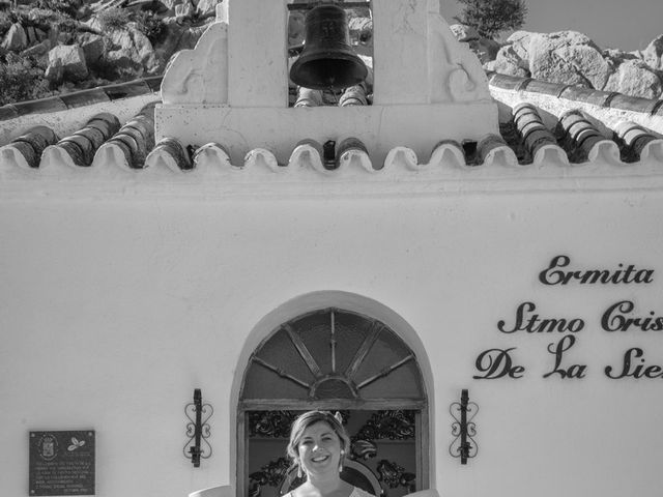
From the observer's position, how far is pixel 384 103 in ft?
29.1

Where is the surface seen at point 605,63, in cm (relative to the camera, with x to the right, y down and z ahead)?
(751, -506, 3189)

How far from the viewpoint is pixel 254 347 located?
8.51 m

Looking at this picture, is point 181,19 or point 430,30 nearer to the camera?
point 430,30

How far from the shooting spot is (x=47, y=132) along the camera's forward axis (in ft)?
30.8

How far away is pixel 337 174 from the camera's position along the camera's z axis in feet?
26.7

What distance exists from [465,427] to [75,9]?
37302 mm

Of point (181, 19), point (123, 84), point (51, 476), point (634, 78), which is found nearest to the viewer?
point (51, 476)

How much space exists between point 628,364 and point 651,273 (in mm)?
663

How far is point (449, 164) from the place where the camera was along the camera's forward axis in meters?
8.12

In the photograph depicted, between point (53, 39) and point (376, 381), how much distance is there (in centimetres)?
3337

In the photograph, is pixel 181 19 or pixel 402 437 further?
pixel 181 19

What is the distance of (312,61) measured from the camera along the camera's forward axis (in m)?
8.55

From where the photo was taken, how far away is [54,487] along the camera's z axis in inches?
316

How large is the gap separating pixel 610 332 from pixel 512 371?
2.45 feet

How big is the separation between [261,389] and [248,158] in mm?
1725

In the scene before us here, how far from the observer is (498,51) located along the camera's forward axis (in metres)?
34.7

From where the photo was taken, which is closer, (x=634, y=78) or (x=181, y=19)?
(x=634, y=78)

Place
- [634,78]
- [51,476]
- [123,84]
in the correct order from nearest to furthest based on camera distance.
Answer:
[51,476] < [123,84] < [634,78]

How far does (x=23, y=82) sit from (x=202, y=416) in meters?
28.2

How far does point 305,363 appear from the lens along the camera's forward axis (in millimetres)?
8633

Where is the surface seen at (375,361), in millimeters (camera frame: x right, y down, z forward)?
(327, 842, 8641)

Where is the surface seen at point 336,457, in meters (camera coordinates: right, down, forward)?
(0.02, 0.95, 5.29)
